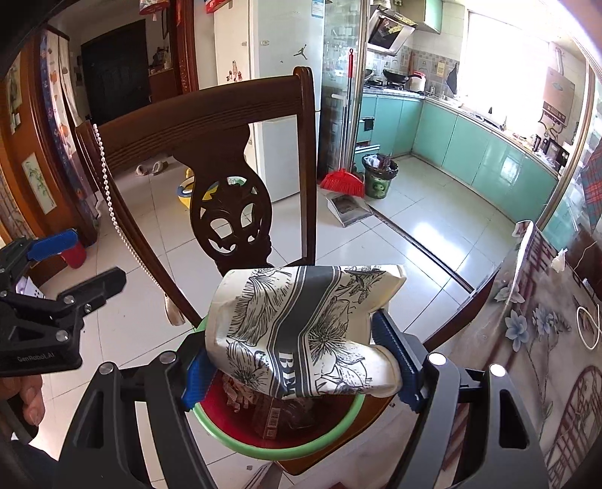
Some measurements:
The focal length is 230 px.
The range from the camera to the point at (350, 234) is 141.7cm.
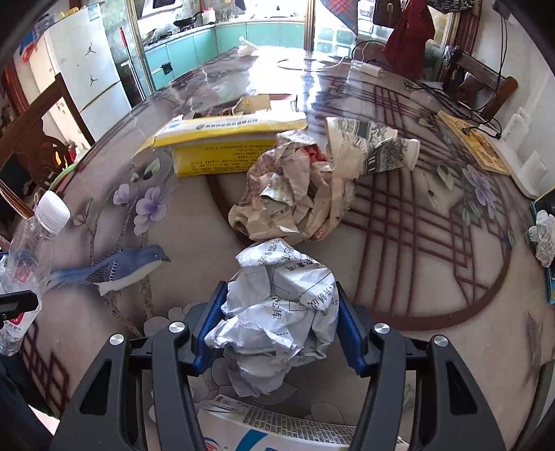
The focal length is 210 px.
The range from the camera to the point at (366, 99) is 28.2cm.
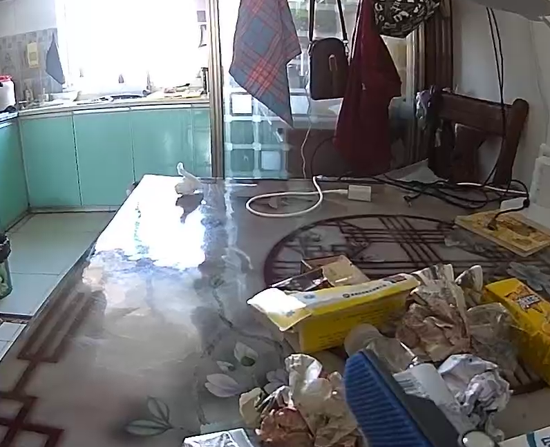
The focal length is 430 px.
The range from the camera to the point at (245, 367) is 33.7cm.
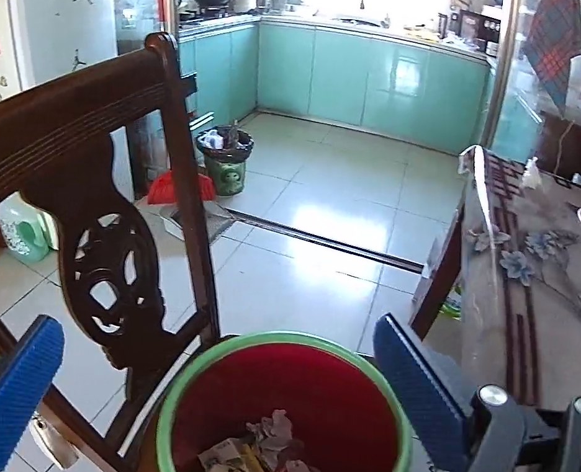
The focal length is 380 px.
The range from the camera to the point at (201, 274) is 62.3cm.
